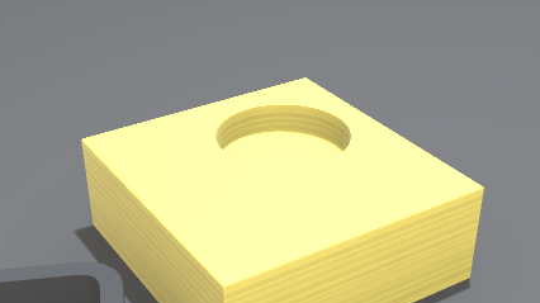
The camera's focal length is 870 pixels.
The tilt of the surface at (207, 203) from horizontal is 0°.
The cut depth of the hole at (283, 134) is 0.9 cm.
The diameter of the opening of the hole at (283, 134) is 4.1 cm.
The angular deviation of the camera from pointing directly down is 61°.
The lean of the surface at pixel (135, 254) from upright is 0°.
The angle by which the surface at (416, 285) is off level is 90°.
